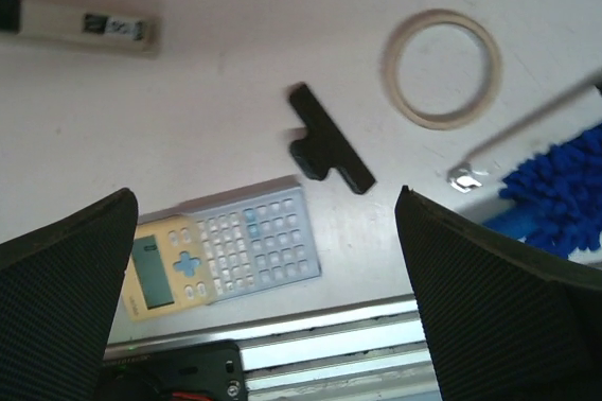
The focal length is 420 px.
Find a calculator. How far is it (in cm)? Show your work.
Position in the image: (247, 244)
Endpoints: (203, 207), (226, 299)
Size in the image = √((226 − 203)² + (299 − 207)²) = 95 px
Physical size ≈ 7.9 cm
Distance from the camera = focal length × physical size / size in the image = 420 × 7.9 / 95 = 34.9 cm
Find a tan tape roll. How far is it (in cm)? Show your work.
Position in the image: (424, 20)
Endpoints: (443, 10), (443, 129)
Size in the image = 129 − 10 = 119 px
Physical size ≈ 9.6 cm
Distance from the camera = focal length × physical size / size in the image = 420 × 9.6 / 119 = 33.9 cm
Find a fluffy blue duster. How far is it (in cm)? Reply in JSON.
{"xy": [559, 190], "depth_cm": 31.7}
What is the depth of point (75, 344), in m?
0.102
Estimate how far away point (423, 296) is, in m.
0.124
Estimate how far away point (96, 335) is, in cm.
11.4
